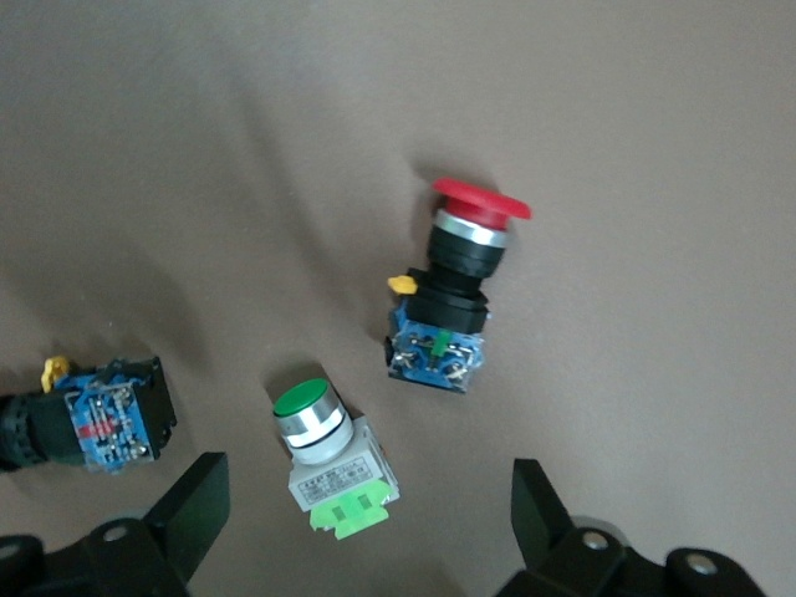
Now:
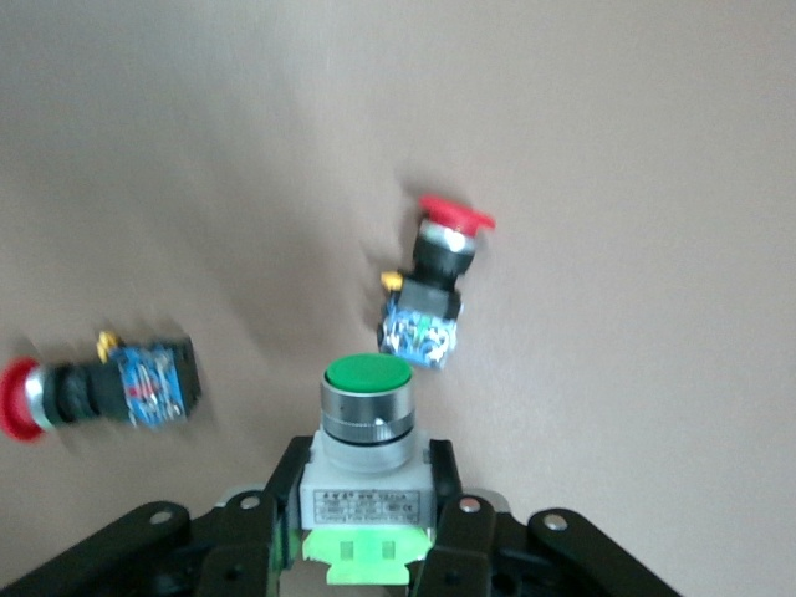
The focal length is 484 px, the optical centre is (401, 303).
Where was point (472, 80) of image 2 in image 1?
[496, 29]
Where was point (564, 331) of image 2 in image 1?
[608, 337]
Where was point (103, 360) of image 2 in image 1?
[48, 393]
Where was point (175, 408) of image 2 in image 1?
[141, 448]
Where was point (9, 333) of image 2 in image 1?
out of view
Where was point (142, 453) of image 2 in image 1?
[110, 494]
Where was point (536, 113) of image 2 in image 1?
[577, 70]
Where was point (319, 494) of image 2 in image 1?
moved
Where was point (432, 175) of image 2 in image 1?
[448, 152]
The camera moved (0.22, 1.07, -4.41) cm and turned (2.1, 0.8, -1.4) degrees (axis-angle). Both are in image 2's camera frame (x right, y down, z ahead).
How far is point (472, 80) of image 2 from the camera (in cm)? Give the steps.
Same point in image 1: (496, 29)
Lens distortion: small
With the camera's turn undone = (496, 29) rotated by (-2.1, -0.8, 1.4) degrees = (494, 55)
Disparity in y = 55 - 80 = -25 px
Pixels from centre = 55 - 303 = -248 px
Depth = (focal length × move down - pixels from centre × move ahead) / disparity = (484 × 1.07 - (-248) × (-4.41)) / (-25) = (517.88 - 1093.68) / (-25) = -575.8 / (-25) = 23.0 cm
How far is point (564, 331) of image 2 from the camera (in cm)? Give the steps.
Same point in image 1: (608, 337)
Lens distortion: small
With the camera's turn undone = (608, 337) rotated by (-2.1, -0.8, 1.4) degrees = (600, 360)
Disparity in x = 600 - 564 = 36 px
Pixels from centre = 600 - 401 = 199 px
Depth = (focal length × move right - pixels from centre × move ahead) / disparity = (484 × 0.22 - 199 × (-4.41)) / 36 = (106.48 - (-877.59)) / 36 = 984.07 / 36 = 27.3 cm
